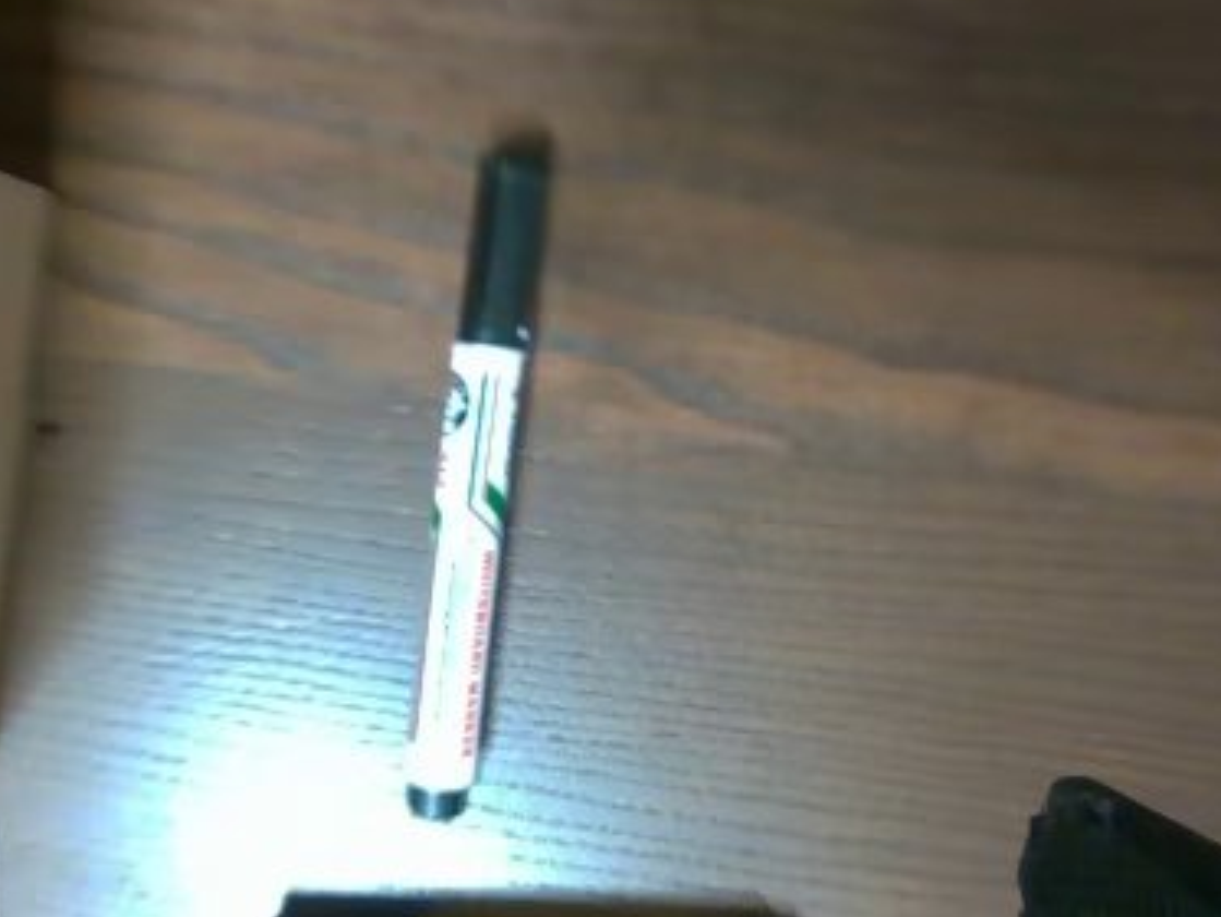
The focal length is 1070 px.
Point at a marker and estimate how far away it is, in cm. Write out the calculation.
Location: (489, 355)
Endpoints: (432, 820), (516, 140)
Apparent size = sqrt((516 - 432)^2 + (820 - 140)^2) = 685 px
Actual size: about 14.5 cm
Distance = focal length * actual size / apparent size = 1070 * 14.5 / 685 = 22.6 cm
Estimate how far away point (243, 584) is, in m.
0.238
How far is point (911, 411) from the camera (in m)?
0.222
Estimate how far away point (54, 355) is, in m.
0.237
